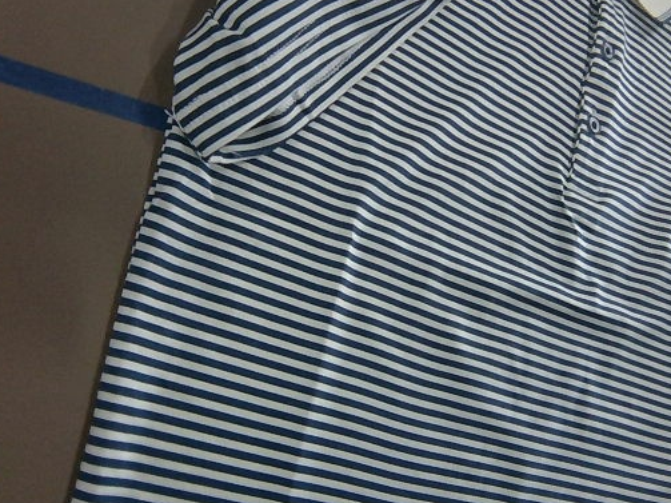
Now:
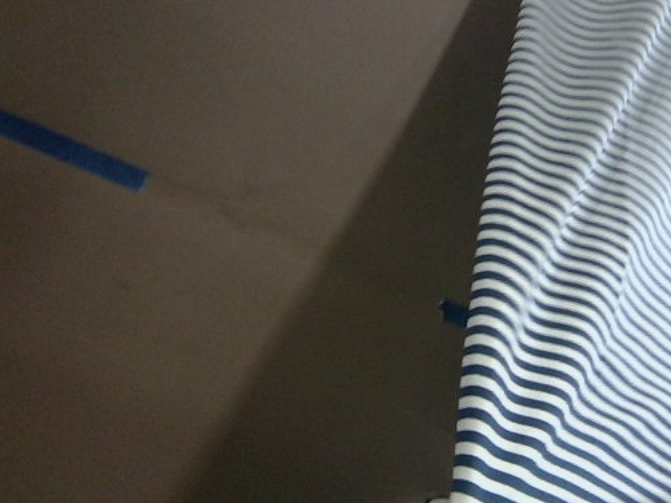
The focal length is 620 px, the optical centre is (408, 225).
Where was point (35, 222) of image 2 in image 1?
out of view
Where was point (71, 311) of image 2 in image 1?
out of view
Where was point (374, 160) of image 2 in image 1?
out of view
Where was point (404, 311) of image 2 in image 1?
out of view
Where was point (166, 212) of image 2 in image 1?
out of view
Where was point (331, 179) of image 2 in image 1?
out of view
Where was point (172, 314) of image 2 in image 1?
out of view
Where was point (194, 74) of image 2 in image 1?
out of view
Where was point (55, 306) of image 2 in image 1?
out of view
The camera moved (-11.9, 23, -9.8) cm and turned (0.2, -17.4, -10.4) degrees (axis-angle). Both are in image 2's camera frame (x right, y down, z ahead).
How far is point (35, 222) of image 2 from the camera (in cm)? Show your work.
Same point in image 1: out of view, so can't triangulate
Estimated depth ≈ 27.5 cm
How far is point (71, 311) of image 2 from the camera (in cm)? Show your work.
Same point in image 1: out of view, so can't triangulate
Estimated depth ≈ 27.5 cm
